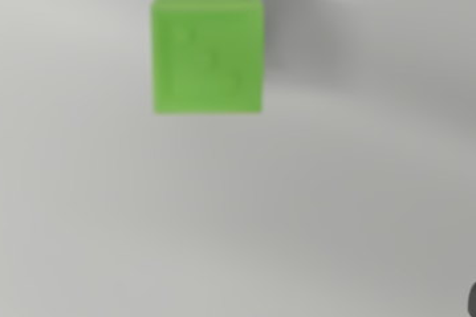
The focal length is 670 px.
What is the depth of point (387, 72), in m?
0.431
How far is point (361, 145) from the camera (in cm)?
44.5
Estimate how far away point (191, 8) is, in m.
0.317
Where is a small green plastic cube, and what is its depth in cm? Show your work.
Location: (206, 33)
Edge pixels: (153, 53), (263, 51)
Apparent size = sqrt((263 - 153)^2 + (53 - 51)^2) = 110 px
Actual size ≈ 5.3 cm
Depth = focal length * actual size / apparent size = 670 * 5.3 / 110 = 32.3 cm
